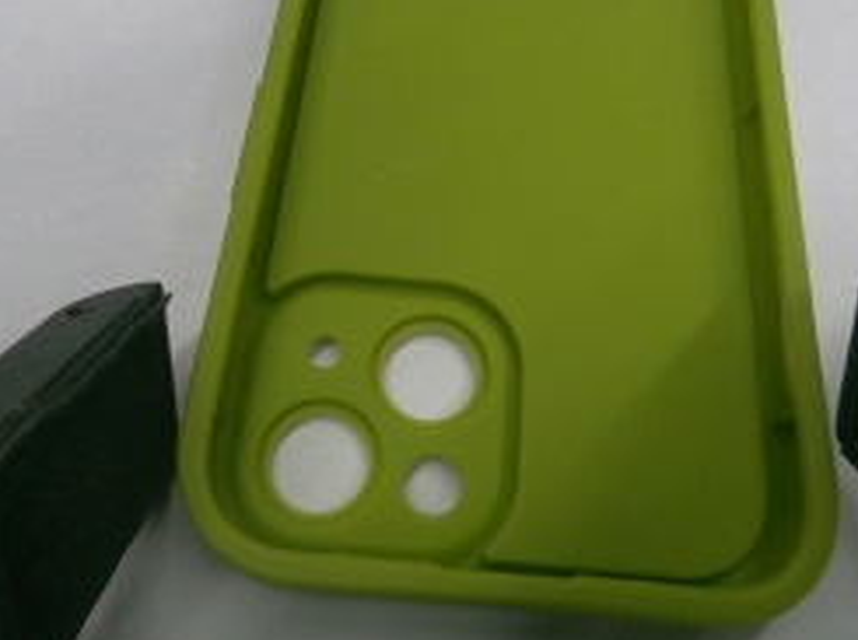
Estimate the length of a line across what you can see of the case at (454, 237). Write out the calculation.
True size ≈ 7.9 cm
Edges: (225, 237), (800, 237)
Apparent size = 800 − 225 = 575 px
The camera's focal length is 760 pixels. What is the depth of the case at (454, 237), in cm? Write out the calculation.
Depth = focal length × true size ÷ apparent size = 760 × 7.9 ÷ 575 = 10.4 cm
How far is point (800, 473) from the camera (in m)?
0.084
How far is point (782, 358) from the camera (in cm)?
9.5
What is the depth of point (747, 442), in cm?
10.0
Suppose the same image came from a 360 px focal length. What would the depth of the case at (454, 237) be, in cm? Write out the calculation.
Depth = focal length × true size ÷ apparent size = 360 × 7.9 ÷ 575 = 4.9 cm
